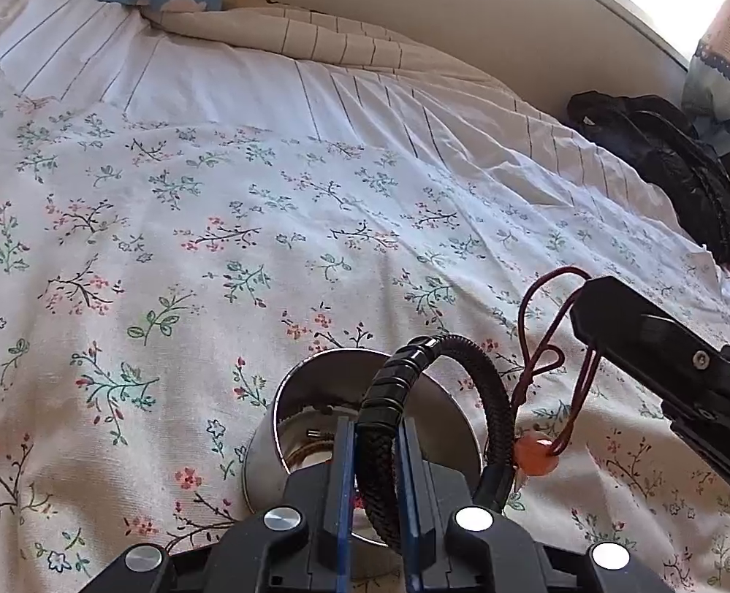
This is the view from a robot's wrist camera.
[request] From the camera's point of view, is the surface at (494,337) more than 600 mm away? True or false?
[reply] False.
[request] How far is it from the surface at (336,20) over to the surface at (289,275)?
[reply] The Euclidean distance from the surface at (336,20) to the surface at (289,275) measures 755 mm.
[request] Please report the distance between the lens and the surface at (362,345).
[reply] The depth of the surface at (362,345) is 277 mm.
